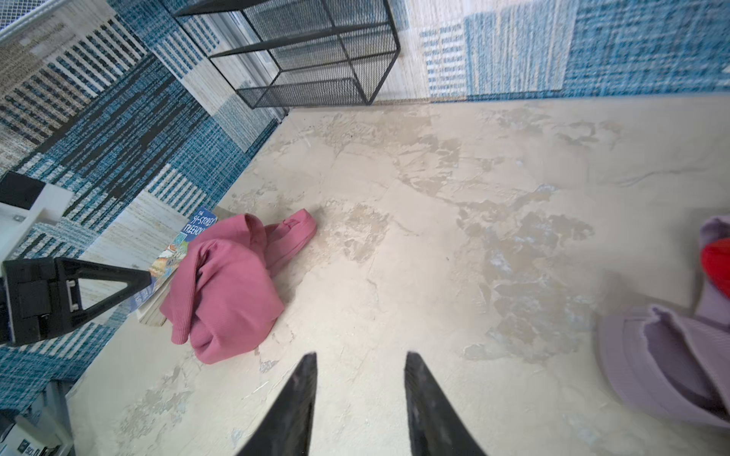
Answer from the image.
finger-to-ribbed dusty rose-pink cloth near <221, 306> gap - 268 millimeters
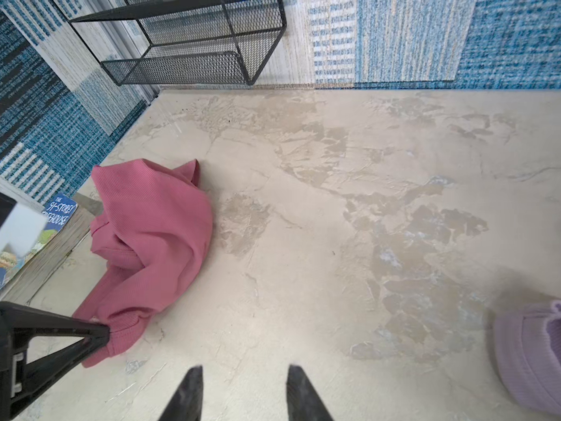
finger-to-fabric near <560, 349> gap - 209 millimeters
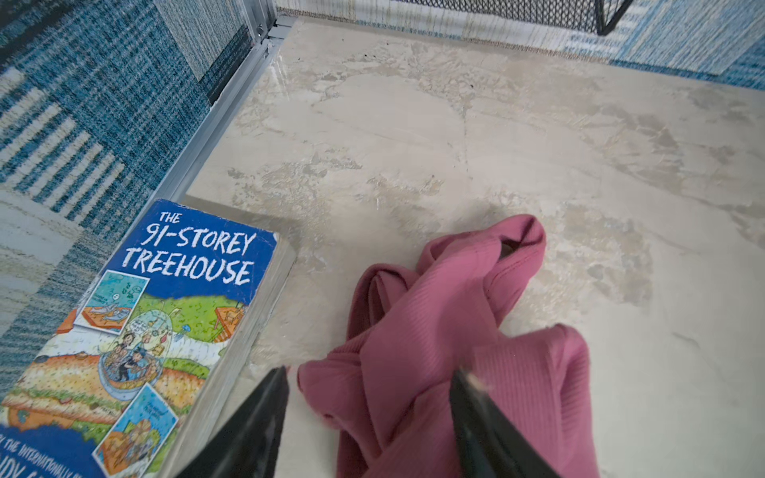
finger-to-book near <112, 405> gap - 173 millimeters
